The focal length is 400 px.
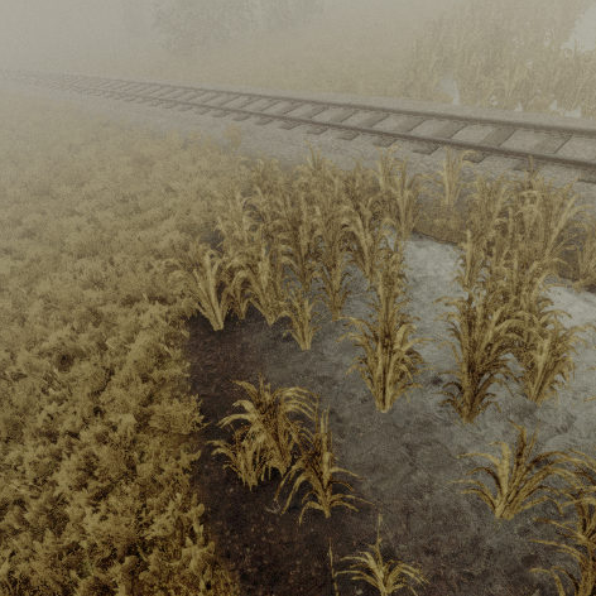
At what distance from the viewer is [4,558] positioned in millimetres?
5020

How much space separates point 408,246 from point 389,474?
16.0ft

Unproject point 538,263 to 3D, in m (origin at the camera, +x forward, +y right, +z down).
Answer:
(5.29, 3.13, -0.46)

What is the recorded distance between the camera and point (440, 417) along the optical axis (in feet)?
18.6

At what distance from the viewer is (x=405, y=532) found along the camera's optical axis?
4.71 m

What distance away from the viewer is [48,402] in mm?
6595

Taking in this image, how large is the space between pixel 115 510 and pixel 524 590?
4588 mm

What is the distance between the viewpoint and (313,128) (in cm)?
1234

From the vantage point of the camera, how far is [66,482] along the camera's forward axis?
17.6 feet

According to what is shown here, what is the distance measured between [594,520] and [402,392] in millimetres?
2258

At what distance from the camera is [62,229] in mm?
11003

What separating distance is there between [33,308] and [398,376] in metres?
7.25

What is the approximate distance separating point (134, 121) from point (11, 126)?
8898 mm

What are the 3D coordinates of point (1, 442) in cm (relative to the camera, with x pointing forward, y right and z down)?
(619, -452, 219)

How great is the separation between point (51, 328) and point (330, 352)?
5.56 m

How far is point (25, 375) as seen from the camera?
744cm

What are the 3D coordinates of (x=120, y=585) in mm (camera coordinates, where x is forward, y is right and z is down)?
(4529, -1945, 3131)

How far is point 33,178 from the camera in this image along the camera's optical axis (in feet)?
45.6

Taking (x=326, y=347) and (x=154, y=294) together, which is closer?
(x=326, y=347)

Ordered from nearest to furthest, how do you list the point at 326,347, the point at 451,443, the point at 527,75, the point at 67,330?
the point at 451,443
the point at 326,347
the point at 67,330
the point at 527,75

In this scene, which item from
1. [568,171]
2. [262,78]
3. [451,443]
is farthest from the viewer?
[262,78]

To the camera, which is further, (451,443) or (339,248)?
(339,248)
